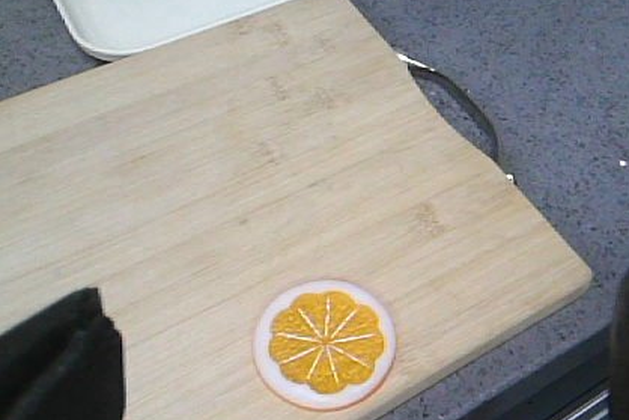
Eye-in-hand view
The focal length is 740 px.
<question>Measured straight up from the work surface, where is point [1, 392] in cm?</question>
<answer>about 22.2 centimeters</answer>
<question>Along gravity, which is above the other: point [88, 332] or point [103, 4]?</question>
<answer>point [88, 332]</answer>
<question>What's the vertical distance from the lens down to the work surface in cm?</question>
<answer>about 29.7 centimeters</answer>
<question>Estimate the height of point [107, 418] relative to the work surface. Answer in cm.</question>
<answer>about 20.0 centimeters</answer>
